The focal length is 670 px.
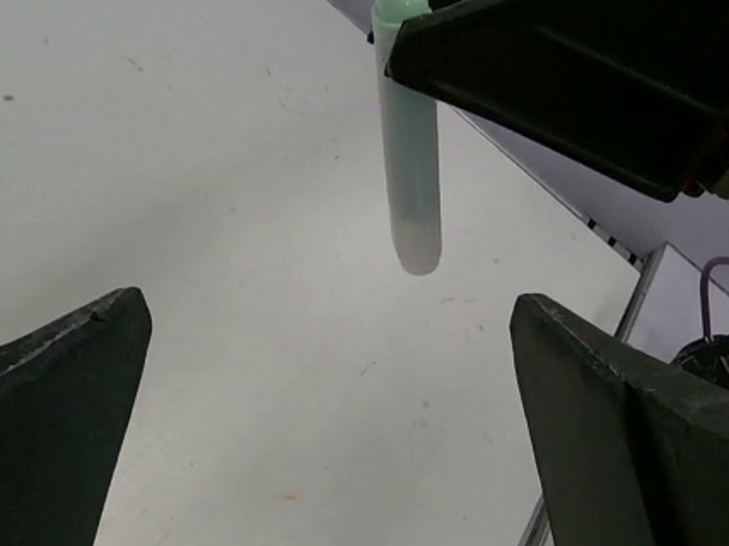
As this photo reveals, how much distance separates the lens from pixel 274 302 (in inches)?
19.05

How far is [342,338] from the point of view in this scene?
0.493 metres

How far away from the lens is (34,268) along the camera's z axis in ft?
1.361

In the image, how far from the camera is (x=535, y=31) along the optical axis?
155 mm

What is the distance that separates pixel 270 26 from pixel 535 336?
1.988ft

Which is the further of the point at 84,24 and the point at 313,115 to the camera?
the point at 313,115

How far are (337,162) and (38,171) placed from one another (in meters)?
0.248

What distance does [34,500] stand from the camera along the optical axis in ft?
0.335

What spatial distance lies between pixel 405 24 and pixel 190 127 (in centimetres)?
41.6

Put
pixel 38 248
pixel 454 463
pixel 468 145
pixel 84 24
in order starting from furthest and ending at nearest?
pixel 468 145, pixel 84 24, pixel 454 463, pixel 38 248

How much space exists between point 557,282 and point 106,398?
0.565m

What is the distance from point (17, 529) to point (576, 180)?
743mm

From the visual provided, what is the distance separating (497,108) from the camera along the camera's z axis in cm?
16.6

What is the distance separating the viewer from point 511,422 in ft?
1.720

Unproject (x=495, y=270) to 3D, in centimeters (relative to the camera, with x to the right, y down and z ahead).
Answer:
(11.9, -0.3, 61.2)

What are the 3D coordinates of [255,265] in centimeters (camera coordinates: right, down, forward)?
(-8.0, -0.6, 49.4)

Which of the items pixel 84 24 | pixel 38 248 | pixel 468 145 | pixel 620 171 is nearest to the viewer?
pixel 620 171

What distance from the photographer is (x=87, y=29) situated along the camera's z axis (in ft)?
1.790

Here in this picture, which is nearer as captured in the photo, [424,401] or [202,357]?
[202,357]

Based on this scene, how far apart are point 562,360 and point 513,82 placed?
7.7 cm

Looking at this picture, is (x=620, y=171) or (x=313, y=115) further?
(x=313, y=115)

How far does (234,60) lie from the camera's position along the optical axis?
0.609 m

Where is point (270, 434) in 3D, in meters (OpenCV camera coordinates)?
(-0.059, 0.101, 0.429)
